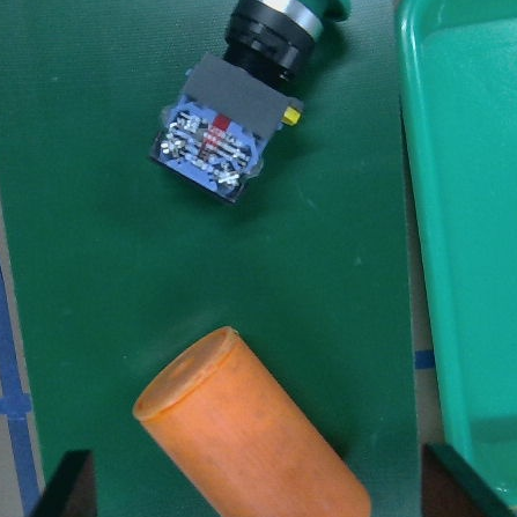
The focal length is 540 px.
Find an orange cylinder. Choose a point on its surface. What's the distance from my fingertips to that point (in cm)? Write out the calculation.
Where the fingertips would meet: at (254, 459), depth ≈ 16.0 cm
Orange cylinder: at (216, 411), depth ≈ 17.1 cm
Ahead = object depth − fingertip depth = 17.1 − 16.0 = 1.1 cm
Right of the fingertips ≈ -1.1 cm
Down from the fingertips ≈ -1.1 cm
Total distance = √(ahead² + right² + down²) = √(1.1² + (-1.1)² + (-1.1)²) = 1.9 cm
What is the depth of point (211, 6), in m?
0.189
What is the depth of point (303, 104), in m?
0.194
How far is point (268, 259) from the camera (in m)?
0.201
